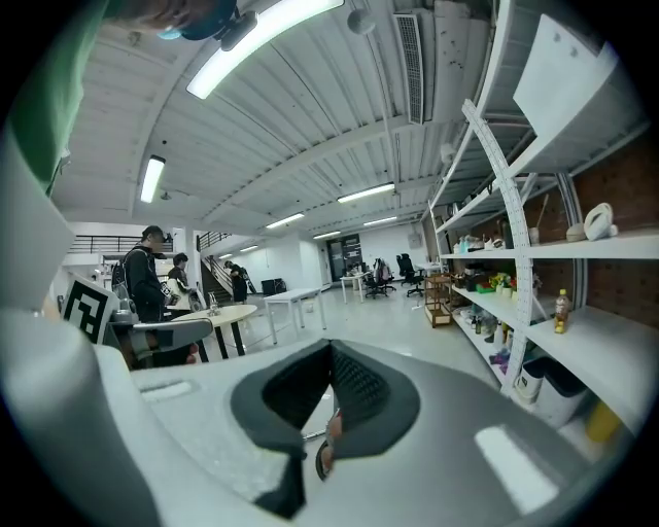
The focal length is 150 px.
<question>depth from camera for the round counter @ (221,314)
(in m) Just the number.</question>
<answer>1.38</answer>
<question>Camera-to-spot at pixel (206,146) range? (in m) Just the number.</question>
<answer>1.44</answer>
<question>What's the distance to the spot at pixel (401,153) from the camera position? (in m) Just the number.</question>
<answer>2.29</answer>
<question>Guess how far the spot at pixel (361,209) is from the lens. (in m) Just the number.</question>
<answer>4.85</answer>
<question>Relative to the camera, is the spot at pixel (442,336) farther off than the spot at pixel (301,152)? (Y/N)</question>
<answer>N.</answer>
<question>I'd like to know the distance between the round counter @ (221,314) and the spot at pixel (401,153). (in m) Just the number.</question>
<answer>3.58</answer>
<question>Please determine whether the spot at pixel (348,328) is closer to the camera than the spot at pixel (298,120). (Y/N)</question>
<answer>N.</answer>
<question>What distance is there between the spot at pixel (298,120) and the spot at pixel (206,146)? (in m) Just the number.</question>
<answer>1.28</answer>
